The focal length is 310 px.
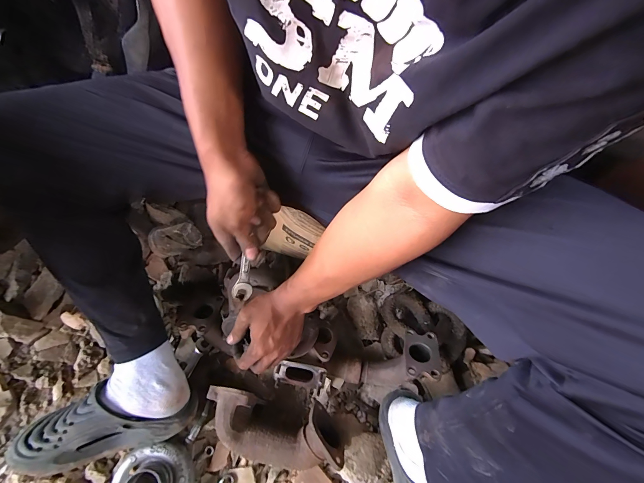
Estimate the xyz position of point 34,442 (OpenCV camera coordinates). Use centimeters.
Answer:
(-42.6, 29.8, 44.8)

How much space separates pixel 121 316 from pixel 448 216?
0.49m

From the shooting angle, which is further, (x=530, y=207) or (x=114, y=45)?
(x=114, y=45)

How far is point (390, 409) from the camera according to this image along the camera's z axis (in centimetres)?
53.6

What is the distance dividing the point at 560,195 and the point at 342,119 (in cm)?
19.8

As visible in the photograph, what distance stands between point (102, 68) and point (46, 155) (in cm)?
18.4

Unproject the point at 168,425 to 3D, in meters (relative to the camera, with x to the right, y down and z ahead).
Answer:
(-0.250, 0.300, 0.495)

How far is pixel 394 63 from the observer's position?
21.6cm

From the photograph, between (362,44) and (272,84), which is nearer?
(362,44)

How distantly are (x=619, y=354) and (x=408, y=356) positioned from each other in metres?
0.33

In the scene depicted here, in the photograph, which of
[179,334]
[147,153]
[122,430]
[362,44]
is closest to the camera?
[362,44]

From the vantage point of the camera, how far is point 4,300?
600 millimetres

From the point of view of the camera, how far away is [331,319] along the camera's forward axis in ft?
2.04

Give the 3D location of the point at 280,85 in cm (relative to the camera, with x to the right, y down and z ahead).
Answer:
(-3.5, -13.4, 26.5)

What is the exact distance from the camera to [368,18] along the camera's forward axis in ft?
0.70

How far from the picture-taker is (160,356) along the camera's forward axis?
497 millimetres

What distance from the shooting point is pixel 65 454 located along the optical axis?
0.46 meters

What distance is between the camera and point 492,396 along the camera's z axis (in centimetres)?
33.7

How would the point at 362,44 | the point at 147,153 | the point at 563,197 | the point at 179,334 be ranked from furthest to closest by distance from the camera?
the point at 179,334, the point at 147,153, the point at 563,197, the point at 362,44

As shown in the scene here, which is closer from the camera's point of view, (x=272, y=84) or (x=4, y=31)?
(x=272, y=84)

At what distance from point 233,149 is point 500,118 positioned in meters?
0.25

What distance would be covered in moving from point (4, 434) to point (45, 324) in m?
0.19

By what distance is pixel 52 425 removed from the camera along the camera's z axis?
46.5 centimetres
